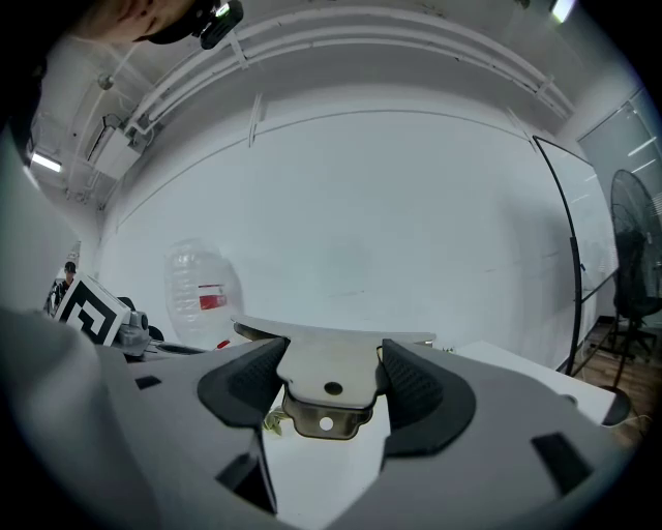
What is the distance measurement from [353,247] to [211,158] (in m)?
1.266

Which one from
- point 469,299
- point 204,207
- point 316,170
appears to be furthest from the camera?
point 204,207

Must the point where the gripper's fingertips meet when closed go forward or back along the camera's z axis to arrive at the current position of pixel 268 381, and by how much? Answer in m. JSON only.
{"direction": "back", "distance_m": 0.035}

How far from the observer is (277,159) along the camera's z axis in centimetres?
79.7

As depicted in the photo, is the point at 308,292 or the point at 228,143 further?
the point at 228,143

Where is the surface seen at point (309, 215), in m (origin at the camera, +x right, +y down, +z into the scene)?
(-0.111, -0.231, 0.730)

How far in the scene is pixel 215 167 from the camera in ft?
2.825

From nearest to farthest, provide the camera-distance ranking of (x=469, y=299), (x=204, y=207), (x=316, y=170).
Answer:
(x=469, y=299) < (x=316, y=170) < (x=204, y=207)

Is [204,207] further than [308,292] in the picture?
Yes

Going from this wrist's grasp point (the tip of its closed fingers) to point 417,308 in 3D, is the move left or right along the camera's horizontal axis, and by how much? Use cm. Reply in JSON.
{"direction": "right", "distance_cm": 37.6}

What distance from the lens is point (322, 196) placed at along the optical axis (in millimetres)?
736

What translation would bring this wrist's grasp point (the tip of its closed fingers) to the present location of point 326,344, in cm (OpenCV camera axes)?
(0.3, -0.1, -1.1)

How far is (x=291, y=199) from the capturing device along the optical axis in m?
0.753

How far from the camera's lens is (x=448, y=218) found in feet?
2.151

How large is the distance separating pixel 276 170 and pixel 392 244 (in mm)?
748

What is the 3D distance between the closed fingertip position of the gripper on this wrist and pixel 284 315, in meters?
0.643

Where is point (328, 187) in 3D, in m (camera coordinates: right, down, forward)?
(-0.023, -0.381, 0.739)

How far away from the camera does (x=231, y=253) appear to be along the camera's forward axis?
75.6 centimetres

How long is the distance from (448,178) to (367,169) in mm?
455

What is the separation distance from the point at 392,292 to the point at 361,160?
687mm

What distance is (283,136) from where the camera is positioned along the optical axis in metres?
0.820

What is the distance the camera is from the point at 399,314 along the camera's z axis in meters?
0.630

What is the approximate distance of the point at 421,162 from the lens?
27.84 inches

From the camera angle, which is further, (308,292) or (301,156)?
(301,156)

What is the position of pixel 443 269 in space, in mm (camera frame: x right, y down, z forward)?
(505, 27, 631)

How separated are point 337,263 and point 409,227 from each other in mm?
371

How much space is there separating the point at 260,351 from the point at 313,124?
120.0 centimetres
